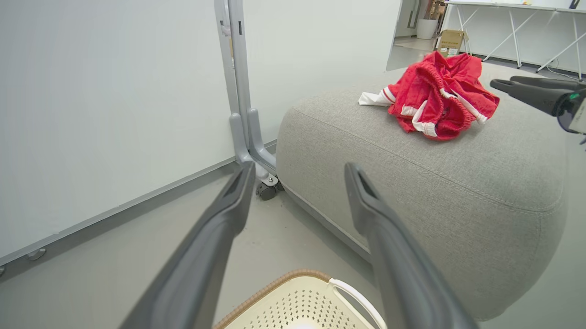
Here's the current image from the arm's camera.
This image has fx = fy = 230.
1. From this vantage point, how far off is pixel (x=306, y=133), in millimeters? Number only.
506
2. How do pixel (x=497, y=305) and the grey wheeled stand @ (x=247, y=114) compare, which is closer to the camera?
pixel (x=497, y=305)
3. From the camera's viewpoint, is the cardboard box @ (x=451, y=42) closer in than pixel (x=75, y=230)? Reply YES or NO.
NO
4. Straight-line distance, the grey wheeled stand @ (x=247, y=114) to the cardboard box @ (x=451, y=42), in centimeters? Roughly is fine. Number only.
352
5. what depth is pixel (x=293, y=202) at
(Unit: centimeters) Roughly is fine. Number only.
73
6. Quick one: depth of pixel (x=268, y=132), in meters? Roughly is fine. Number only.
0.88
